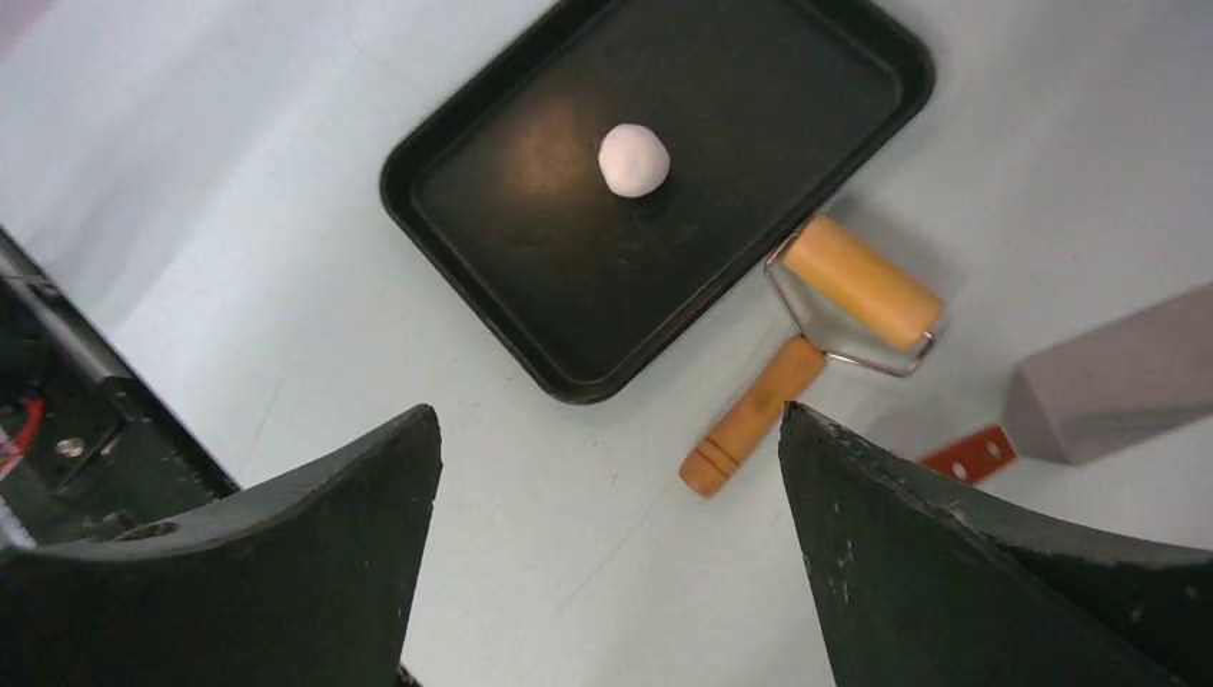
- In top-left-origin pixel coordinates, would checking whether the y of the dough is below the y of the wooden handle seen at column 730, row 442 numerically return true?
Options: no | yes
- yes
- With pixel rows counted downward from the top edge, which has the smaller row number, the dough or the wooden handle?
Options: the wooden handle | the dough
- the dough
